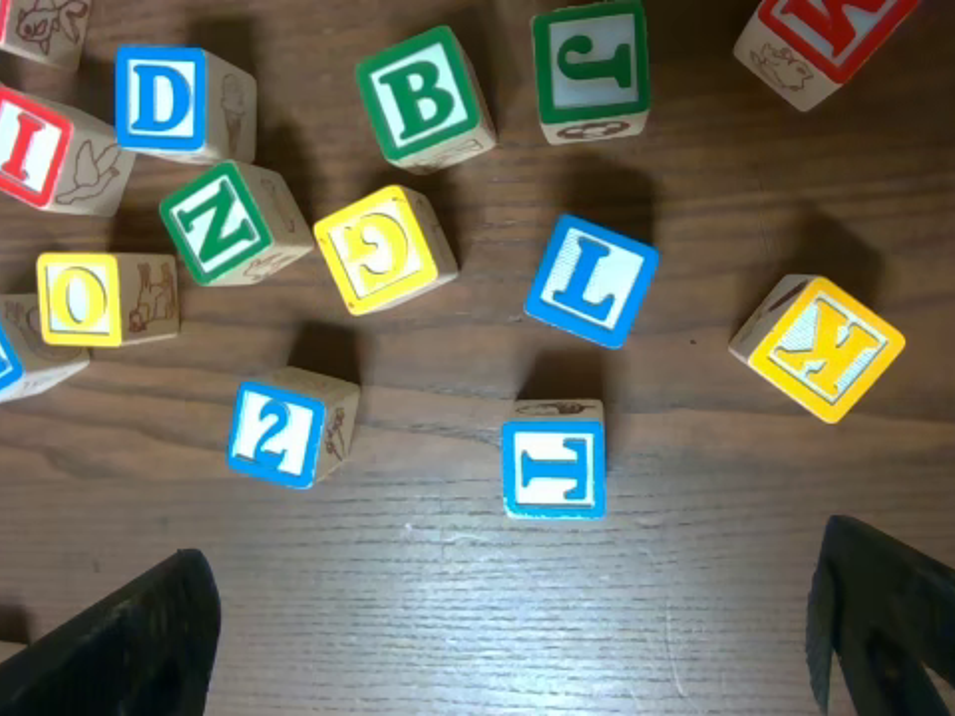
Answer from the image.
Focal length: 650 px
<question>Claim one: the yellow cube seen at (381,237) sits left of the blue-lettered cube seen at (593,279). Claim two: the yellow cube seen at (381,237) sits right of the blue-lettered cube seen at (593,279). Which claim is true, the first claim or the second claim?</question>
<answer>the first claim</answer>
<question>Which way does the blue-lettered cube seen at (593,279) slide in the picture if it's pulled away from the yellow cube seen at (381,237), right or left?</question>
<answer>right</answer>
